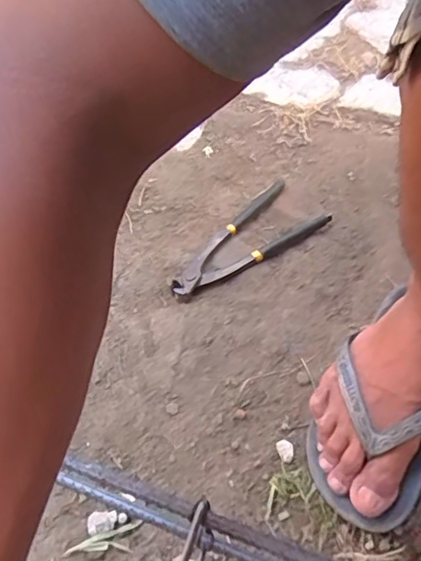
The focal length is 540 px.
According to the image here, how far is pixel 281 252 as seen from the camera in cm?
65.6

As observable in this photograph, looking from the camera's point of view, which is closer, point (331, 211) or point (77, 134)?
point (77, 134)

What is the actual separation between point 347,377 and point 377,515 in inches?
4.60

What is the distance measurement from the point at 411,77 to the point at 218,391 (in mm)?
381

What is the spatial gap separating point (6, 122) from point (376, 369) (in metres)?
0.45

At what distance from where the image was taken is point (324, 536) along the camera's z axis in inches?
19.98

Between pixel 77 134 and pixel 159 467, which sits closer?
pixel 77 134

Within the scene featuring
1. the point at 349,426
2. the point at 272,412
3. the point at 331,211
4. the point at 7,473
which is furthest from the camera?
the point at 331,211

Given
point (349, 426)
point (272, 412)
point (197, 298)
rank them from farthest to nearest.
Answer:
point (197, 298) → point (272, 412) → point (349, 426)

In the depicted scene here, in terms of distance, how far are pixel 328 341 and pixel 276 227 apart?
0.16 meters

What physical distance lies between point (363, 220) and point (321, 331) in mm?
169

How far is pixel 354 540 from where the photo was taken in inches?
19.82

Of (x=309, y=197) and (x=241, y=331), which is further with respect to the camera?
(x=309, y=197)

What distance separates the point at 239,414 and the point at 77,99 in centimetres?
45.8

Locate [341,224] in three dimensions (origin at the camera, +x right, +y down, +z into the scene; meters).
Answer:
(0.162, -0.071, 0.681)

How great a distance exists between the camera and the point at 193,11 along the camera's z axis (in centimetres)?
14.4

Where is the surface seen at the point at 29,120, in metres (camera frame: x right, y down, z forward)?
(-0.050, -0.045, 0.145)

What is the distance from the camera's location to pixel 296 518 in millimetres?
513

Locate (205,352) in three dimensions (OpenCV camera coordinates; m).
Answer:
(-0.006, 0.077, 0.595)

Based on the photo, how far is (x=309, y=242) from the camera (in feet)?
2.18

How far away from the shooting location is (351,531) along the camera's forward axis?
50.7 centimetres

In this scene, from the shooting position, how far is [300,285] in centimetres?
63.2

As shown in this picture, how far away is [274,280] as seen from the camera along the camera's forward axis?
25.06 inches
